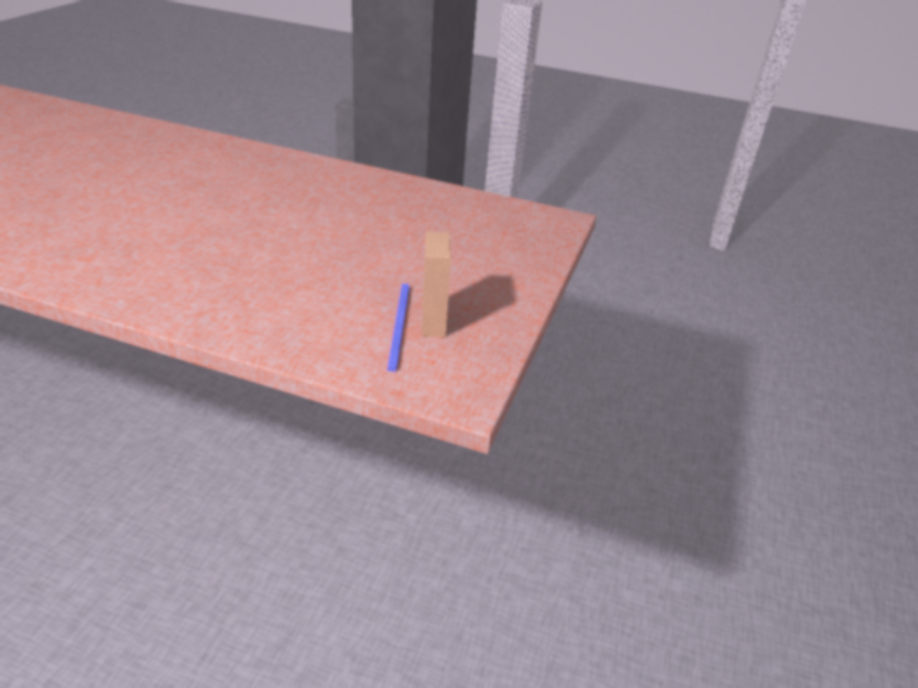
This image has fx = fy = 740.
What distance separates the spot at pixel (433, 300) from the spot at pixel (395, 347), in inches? 3.1
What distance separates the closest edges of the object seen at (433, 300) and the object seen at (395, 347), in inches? 0.9
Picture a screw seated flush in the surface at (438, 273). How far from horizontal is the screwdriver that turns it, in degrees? 0
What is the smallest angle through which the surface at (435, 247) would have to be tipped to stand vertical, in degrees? 90
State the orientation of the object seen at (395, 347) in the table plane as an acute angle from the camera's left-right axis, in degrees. 88
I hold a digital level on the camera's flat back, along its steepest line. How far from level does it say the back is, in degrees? 53
